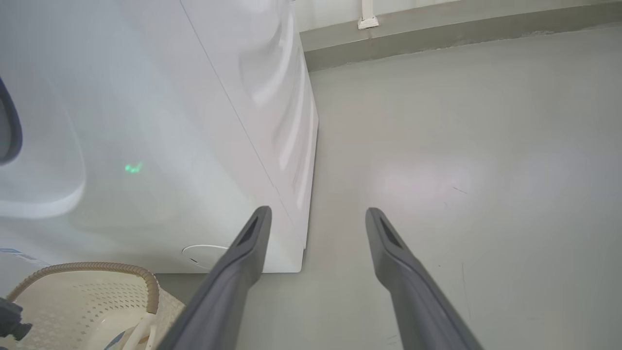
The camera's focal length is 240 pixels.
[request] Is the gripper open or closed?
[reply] The gripper is open.
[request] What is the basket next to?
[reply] The basket is next to the white washing machine.
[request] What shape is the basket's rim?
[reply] Curved
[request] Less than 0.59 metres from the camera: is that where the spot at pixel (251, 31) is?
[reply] Yes
